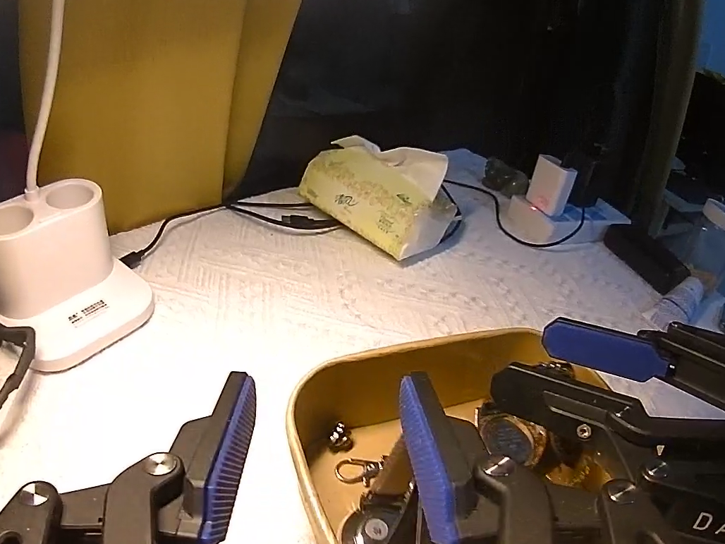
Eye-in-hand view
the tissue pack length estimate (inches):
4.9
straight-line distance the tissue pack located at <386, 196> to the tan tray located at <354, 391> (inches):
7.5
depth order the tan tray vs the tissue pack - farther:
tissue pack
